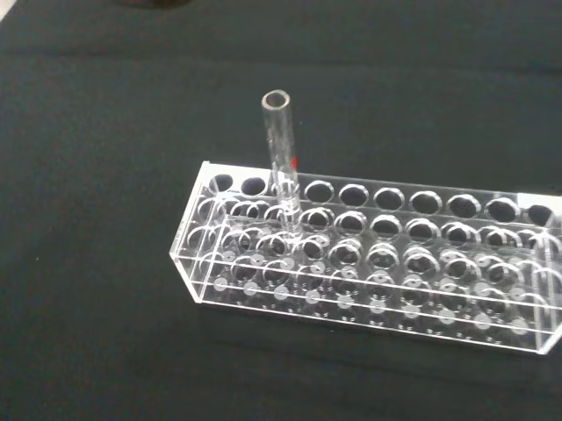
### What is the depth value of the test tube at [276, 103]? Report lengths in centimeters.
About 32.1 cm.

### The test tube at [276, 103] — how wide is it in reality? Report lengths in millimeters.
About 16 mm.

